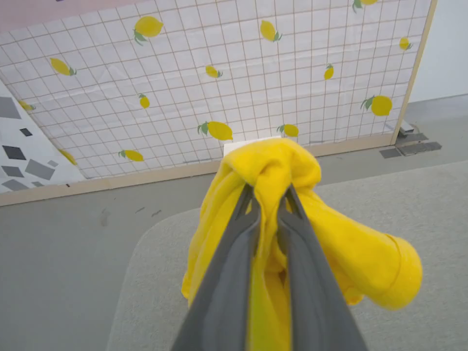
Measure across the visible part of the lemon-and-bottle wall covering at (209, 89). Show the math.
Physical size ≈ 123.9 cm
Endpoints: (9, 89), (407, 89)
Apparent size = 407 - 9 = 398 px
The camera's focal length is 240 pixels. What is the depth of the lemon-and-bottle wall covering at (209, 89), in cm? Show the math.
Distance from the camera = focal length · physical size / apparent size = 240 · 123.9 / 398 = 74.7 cm
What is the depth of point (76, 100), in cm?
70.2
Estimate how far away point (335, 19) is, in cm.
63.8
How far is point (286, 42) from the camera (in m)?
0.664
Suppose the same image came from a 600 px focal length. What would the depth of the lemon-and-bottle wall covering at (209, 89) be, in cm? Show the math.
Distance from the camera = focal length · physical size / apparent size = 600 · 123.9 / 398 = 186.8 cm
